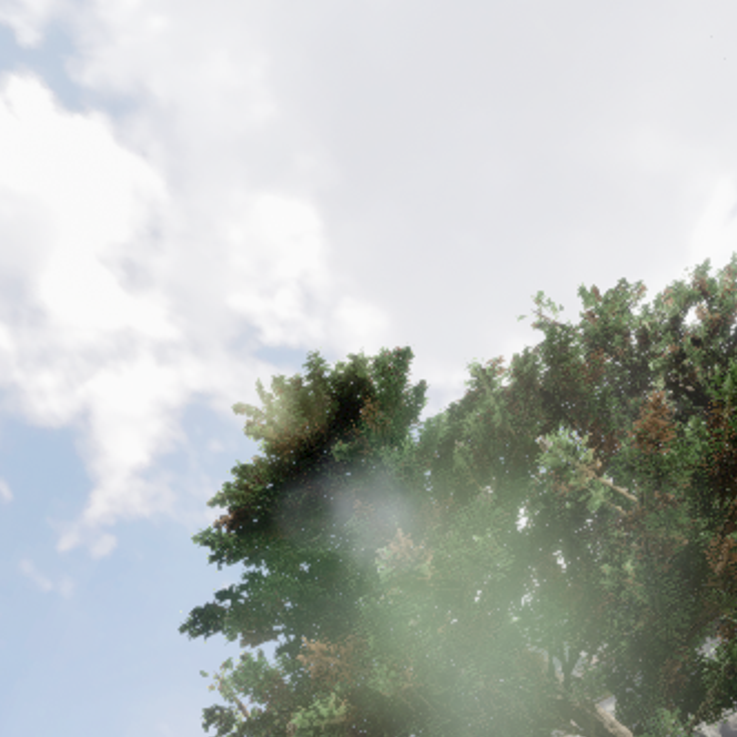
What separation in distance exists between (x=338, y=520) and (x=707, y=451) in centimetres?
298

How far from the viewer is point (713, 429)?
17.6 feet

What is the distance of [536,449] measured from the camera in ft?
20.7

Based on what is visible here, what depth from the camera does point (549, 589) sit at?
5.37 meters

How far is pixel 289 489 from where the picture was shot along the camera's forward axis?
5.67 metres

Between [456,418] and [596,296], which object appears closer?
[456,418]

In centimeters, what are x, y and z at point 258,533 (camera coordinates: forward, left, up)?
(653, 105, -159)

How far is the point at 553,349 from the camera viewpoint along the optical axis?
206 inches

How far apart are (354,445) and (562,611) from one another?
2.01 m

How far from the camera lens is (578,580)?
17.6ft

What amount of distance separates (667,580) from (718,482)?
96 cm

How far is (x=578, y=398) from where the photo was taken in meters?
5.31

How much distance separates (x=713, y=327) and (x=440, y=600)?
37.5 feet

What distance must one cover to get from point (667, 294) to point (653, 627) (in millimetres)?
11003

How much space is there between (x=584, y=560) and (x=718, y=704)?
1823 mm

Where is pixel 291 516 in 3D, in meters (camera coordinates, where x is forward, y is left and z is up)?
(6.33, 0.71, -1.37)

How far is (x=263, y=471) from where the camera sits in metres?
6.41

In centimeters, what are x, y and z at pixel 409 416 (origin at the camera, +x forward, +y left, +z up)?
(566, -31, -41)

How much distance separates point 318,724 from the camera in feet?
10.6
